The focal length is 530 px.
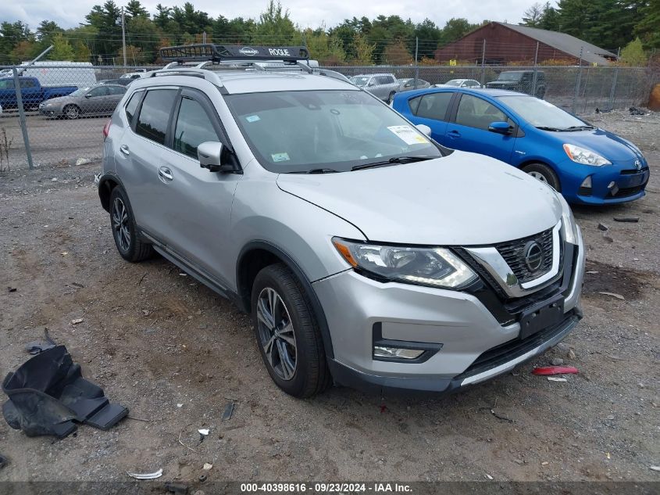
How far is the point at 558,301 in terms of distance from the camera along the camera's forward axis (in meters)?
2.92

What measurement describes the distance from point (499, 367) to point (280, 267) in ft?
4.29

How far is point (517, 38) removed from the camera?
5672 cm

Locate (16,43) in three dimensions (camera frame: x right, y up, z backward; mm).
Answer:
(-29631, 19286, -50531)

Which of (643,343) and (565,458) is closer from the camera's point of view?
(565,458)

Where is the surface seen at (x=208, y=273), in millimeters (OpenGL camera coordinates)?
(-890, -188, -3902)

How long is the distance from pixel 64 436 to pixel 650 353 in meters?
3.77

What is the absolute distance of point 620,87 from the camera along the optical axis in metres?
23.1

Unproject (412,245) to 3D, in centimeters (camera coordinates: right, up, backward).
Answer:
(40, 1, -261)

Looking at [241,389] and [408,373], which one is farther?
[241,389]

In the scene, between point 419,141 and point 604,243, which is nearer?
point 419,141

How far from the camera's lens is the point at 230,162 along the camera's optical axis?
11.3 feet

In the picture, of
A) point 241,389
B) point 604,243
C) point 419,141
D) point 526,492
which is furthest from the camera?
point 604,243

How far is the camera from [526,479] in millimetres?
2609

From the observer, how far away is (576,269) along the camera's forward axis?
3182 millimetres

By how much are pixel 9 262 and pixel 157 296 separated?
78.8 inches

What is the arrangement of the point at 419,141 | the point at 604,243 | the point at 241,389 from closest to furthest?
the point at 241,389 < the point at 419,141 < the point at 604,243

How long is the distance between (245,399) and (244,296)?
25.6 inches

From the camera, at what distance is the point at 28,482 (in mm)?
2648

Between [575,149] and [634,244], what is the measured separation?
4.94 feet

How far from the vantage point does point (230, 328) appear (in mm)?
4195

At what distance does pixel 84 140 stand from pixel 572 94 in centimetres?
1756

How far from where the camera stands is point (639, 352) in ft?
12.2
